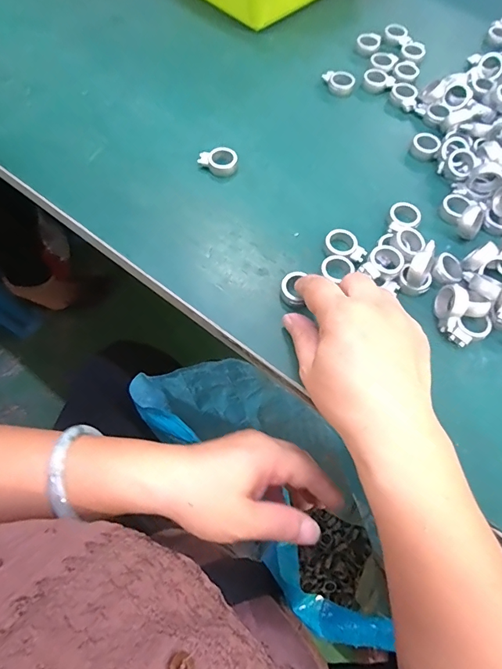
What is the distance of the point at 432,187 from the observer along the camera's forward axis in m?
0.37

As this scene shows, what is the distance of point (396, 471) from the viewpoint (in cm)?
20.8

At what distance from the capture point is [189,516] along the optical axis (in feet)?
0.79

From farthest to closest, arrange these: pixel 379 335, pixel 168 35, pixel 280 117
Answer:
pixel 168 35 > pixel 280 117 > pixel 379 335

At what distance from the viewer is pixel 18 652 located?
153mm

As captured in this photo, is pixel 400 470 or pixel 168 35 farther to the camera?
pixel 168 35

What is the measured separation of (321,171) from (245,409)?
0.27 metres

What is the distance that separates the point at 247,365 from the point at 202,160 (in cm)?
20.0

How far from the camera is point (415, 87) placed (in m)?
0.41

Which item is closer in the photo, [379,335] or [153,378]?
[379,335]

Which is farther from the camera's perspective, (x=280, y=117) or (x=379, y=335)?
(x=280, y=117)

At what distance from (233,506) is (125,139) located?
0.34 meters

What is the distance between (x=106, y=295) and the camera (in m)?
1.10

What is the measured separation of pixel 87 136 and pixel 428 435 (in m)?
0.38

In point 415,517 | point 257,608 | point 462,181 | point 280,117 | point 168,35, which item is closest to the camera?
point 415,517

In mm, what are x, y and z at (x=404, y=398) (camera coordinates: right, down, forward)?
(82, 34, 219)

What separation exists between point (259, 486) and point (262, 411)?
22.2 cm

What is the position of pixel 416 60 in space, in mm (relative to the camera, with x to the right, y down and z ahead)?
(179, -296, 440)

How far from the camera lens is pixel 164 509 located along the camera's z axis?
0.792 feet

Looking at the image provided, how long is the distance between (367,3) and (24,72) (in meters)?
0.40

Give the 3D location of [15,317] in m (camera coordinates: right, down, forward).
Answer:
(-0.589, -0.042, 1.023)

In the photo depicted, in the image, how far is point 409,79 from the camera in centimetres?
42.4

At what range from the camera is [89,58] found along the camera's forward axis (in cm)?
42.4
